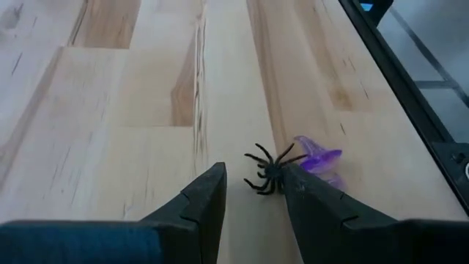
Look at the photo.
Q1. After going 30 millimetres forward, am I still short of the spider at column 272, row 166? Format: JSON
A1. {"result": false}

